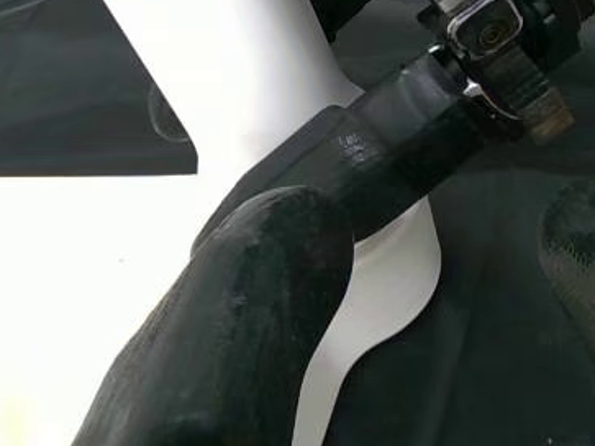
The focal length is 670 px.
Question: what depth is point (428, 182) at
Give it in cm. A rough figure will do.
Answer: 13

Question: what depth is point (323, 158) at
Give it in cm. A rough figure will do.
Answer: 13

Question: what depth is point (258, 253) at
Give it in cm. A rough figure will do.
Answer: 8

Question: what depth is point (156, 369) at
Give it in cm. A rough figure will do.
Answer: 7

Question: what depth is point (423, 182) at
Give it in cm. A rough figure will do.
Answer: 13

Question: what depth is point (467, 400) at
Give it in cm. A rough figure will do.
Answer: 18

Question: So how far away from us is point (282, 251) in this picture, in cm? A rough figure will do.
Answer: 8

